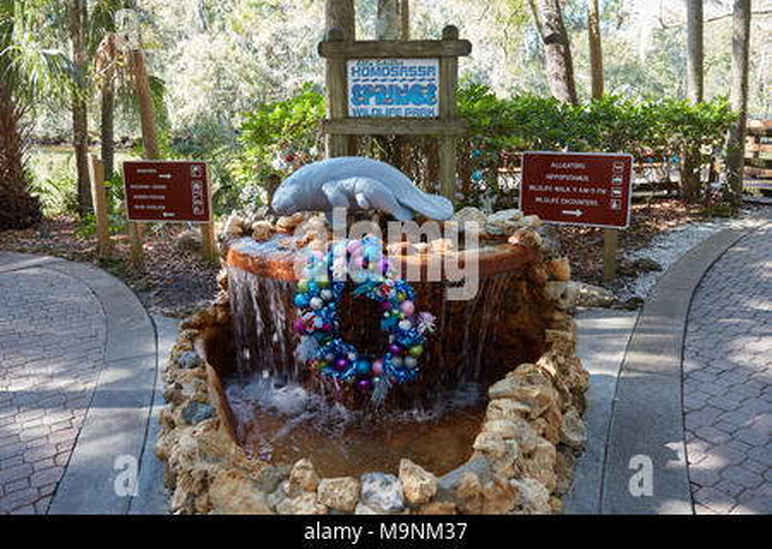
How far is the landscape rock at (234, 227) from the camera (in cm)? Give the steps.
Endpoints: (234, 212), (234, 238)
Actual size ~ 19.7 cm
Apparent size = 238 - 212 = 26 px
Focal length ~ 620 px
Depth = focal length * actual size / apparent size = 620 * 19.7 / 26 = 469.8 cm
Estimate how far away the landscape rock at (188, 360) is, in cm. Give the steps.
Endpoints: (176, 361), (201, 361)
Actual size ~ 16.4 cm
Apparent size = 201 - 176 = 25 px
Depth = focal length * actual size / apparent size = 620 * 16.4 / 25 = 406.7 cm
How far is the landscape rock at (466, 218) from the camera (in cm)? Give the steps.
Endpoints: (447, 221), (486, 221)
Actual size ~ 29.8 cm
Apparent size = 486 - 447 = 39 px
Depth = focal length * actual size / apparent size = 620 * 29.8 / 39 = 473.7 cm
